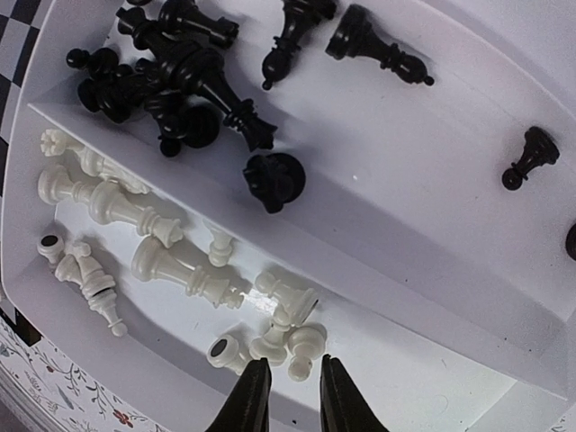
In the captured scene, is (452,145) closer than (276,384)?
Yes

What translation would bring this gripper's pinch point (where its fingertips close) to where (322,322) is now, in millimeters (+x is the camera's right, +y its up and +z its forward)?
(12, 8, 27)

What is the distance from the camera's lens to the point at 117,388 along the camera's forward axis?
11.1cm

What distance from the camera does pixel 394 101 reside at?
9.7 cm

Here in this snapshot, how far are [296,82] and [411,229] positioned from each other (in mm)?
66

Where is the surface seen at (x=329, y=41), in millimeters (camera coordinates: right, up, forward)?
(13, 54, 86)

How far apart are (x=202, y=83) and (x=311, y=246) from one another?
2.61 inches

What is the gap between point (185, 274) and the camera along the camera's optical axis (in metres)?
0.12

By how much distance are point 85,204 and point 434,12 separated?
0.567 ft

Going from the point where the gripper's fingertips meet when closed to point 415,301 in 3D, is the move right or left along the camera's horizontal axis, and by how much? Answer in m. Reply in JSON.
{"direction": "right", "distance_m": 0.045}

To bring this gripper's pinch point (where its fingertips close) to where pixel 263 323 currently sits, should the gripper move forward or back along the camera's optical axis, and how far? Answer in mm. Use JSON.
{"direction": "forward", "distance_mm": 31}

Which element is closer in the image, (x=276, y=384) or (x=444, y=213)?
(x=444, y=213)

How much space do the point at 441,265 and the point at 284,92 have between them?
86 millimetres

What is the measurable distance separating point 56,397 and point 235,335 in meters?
0.23

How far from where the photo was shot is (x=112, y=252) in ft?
0.43

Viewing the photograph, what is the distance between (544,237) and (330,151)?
9.7 centimetres

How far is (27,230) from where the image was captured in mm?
118

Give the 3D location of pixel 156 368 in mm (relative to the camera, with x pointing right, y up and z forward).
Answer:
(-67, -78, 132)

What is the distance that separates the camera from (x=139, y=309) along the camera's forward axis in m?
0.14

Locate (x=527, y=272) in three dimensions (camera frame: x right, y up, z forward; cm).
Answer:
(10.0, -2.4, 10.0)

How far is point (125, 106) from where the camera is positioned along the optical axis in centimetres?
10.5

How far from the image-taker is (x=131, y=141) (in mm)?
109

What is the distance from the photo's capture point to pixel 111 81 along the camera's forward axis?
104mm

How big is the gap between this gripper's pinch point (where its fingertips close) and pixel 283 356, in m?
0.02

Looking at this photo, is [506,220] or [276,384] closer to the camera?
[506,220]
